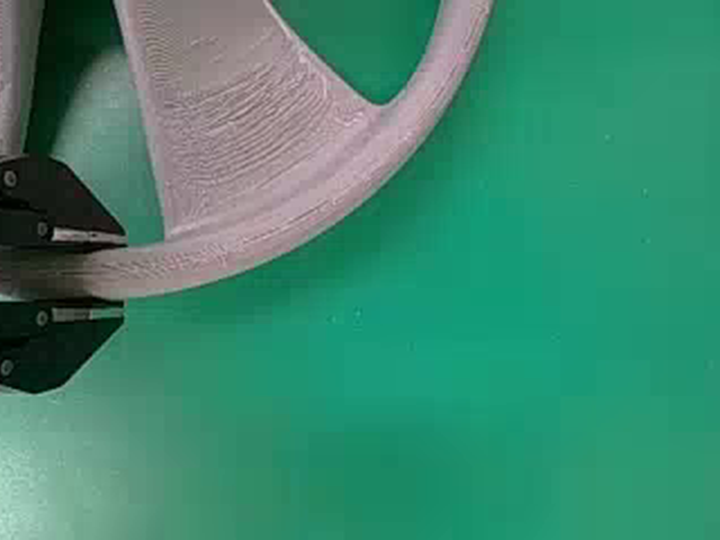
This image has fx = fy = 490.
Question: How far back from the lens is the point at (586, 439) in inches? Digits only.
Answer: 10.8

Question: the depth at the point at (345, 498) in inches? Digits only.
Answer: 10.1

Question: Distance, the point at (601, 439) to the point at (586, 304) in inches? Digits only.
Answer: 3.0

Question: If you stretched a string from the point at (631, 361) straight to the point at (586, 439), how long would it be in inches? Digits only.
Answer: 2.0

